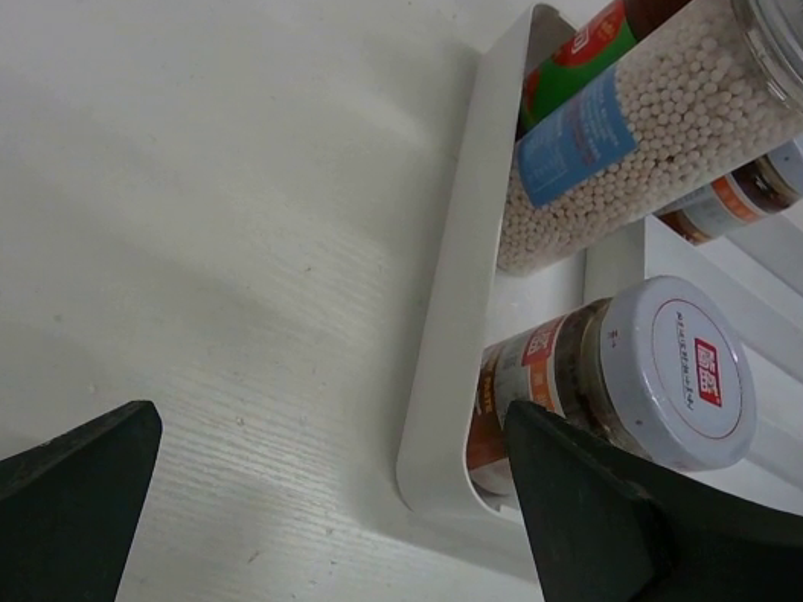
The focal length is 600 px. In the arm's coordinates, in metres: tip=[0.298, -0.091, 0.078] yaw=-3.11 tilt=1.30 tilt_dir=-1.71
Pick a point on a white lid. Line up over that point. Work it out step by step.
White lid: at (672, 358)
Going straight down, the gripper lands at: (236, 459)
Error right in the picture: about 0.098 m
Error up in the picture: about 0.021 m
Picture right, in the arm's axes = (cos(yaw), sin(yaw)) = (cos(-3.11), sin(-3.11)) = (-1.000, -0.032)
Picture up, in the arm's axes = (-sin(yaw), cos(yaw)) = (0.032, -1.000)
Move = error right * picture right + error up * picture up = 0.098 * (-1.000, -0.032) + 0.021 * (0.032, -1.000) = (-0.097, -0.024) m
Goal = tip + move = (0.298, -0.091) + (-0.097, -0.024) = (0.201, -0.115) m
Distance to move = sqrt((-0.097)^2 + (-0.024)^2) = 0.100 m
Lined up to begin with (within 0.02 m)? 0.100 >= 0.02, so no
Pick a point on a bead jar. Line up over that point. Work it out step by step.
Bead jar: at (744, 72)
Going straight down, the gripper lands at: (236, 459)
Error right in the picture: about 0.107 m
Error up in the picture: about 0.106 m
Picture right, in the arm's axes = (cos(yaw), sin(yaw)) = (cos(-3.11), sin(-3.11)) = (-1.000, -0.032)
Picture up, in the arm's axes = (-sin(yaw), cos(yaw)) = (0.032, -1.000)
Move = error right * picture right + error up * picture up = 0.107 * (-1.000, -0.032) + 0.106 * (0.032, -1.000) = (-0.104, -0.109) m
Goal = tip + move = (0.298, -0.091) + (-0.104, -0.109) = (0.194, -0.200) m
Distance to move = sqrt((-0.104)^2 + (-0.109)^2) = 0.151 m
Lined up to begin with (within 0.02 m)? 0.151 >= 0.02, so no
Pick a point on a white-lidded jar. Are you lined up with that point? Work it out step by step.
White-lidded jar: at (642, 369)
Going straight down, the gripper lands at: (236, 459)
Error right in the picture: about 0.084 m
Error up in the picture: about 0.015 m
Picture right, in the arm's axes = (cos(yaw), sin(yaw)) = (cos(-3.11), sin(-3.11)) = (-1.000, -0.032)
Picture up, in the arm's axes = (-sin(yaw), cos(yaw)) = (0.032, -1.000)
Move = error right * picture right + error up * picture up = 0.084 * (-1.000, -0.032) + 0.015 * (0.032, -1.000) = (-0.084, -0.018) m
Goal = tip + move = (0.298, -0.091) + (-0.084, -0.018) = (0.214, -0.109) m
Distance to move = sqrt((-0.084)^2 + (-0.018)^2) = 0.086 m
Lined up (within 0.02 m)? 0.086 >= 0.02, so no
